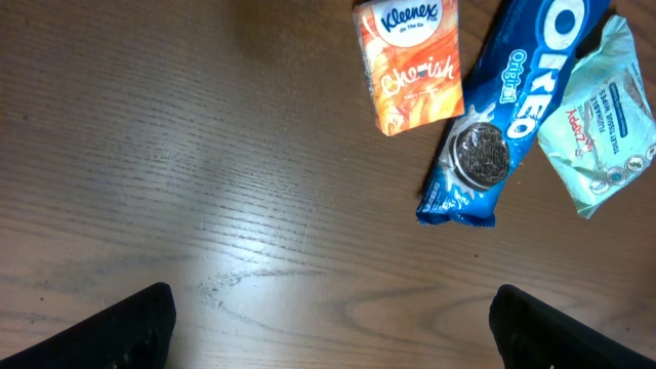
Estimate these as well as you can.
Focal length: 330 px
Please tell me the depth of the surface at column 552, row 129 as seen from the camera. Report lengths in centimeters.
around 22.5 centimetres
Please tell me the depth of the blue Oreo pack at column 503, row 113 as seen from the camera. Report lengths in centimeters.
around 20.9 centimetres
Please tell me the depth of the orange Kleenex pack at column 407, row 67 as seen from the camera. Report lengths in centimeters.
around 18.4 centimetres
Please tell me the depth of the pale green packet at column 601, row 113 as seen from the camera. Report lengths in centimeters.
around 21.8 centimetres
